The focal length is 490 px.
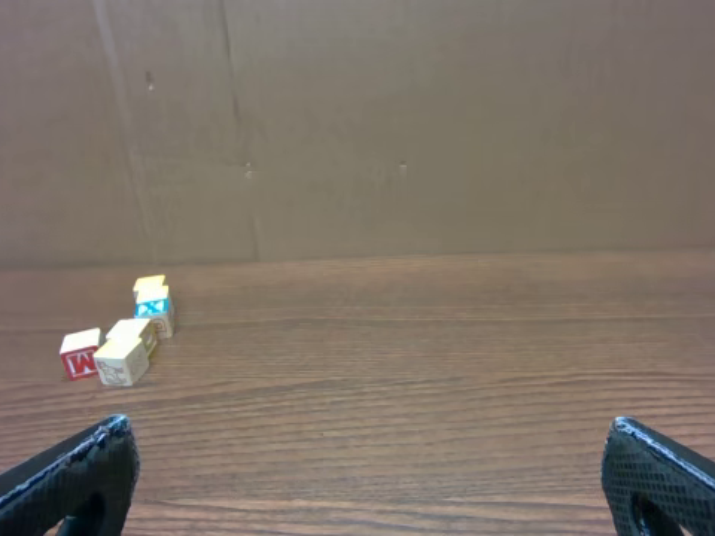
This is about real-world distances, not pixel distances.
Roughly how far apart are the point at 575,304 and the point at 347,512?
0.326 metres

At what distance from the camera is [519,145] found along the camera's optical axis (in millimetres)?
566

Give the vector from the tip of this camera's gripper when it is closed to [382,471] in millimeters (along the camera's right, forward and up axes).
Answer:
(15, 225, -100)

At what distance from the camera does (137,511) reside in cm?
30.5

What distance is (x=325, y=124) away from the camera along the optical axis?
0.571 m

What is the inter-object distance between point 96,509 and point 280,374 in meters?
0.343

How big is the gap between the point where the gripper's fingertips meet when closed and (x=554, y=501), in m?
0.251

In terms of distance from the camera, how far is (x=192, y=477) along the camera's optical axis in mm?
326

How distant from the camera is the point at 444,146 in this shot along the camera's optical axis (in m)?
0.573

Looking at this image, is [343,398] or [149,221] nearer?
[343,398]

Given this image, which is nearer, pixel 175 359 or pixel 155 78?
pixel 175 359

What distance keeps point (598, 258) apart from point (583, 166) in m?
0.115

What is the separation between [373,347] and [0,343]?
0.383 meters

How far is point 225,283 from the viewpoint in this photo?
59.2 centimetres

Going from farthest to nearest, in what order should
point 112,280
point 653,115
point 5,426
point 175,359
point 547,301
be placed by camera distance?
1. point 112,280
2. point 653,115
3. point 547,301
4. point 175,359
5. point 5,426

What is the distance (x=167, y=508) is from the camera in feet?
1.002

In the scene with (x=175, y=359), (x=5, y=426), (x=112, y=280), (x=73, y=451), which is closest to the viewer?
(x=73, y=451)

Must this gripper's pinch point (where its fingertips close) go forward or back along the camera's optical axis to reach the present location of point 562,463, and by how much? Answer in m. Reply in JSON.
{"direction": "forward", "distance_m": 0.219}

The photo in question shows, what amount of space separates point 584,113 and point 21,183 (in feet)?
2.315

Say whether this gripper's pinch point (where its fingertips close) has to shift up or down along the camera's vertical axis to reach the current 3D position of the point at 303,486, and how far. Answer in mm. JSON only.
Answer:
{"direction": "down", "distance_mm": 107}

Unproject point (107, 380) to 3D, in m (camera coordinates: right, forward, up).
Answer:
(-0.216, 0.421, -0.098)

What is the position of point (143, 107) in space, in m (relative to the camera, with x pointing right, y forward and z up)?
(-0.254, 0.577, 0.191)

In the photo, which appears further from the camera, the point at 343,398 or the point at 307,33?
the point at 307,33

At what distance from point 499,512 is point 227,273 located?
1.443ft

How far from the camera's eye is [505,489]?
300 mm

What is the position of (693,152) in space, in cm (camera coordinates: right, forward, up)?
(39.7, 55.8, 13.6)

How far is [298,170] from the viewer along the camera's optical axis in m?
0.596
